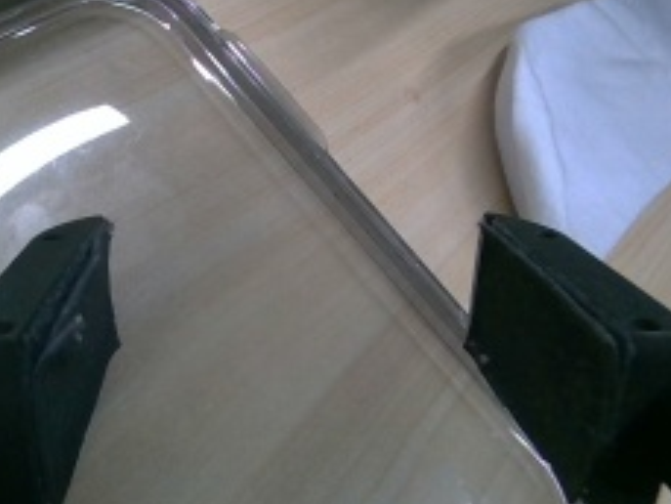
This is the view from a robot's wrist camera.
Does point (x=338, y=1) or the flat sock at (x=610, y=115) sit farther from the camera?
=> Looking at point (x=338, y=1) and the flat sock at (x=610, y=115), the one further back is the flat sock at (x=610, y=115).
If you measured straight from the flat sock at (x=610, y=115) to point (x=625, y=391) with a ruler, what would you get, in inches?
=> The segment joining the flat sock at (x=610, y=115) and point (x=625, y=391) has a length of 8.6 inches.
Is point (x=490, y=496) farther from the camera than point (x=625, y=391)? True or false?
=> true
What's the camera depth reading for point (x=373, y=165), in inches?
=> The z-distance from the camera to point (x=373, y=165) is 7.2 inches.
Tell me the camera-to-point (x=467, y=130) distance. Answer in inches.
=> Point (x=467, y=130) is at a depth of 8.4 inches.
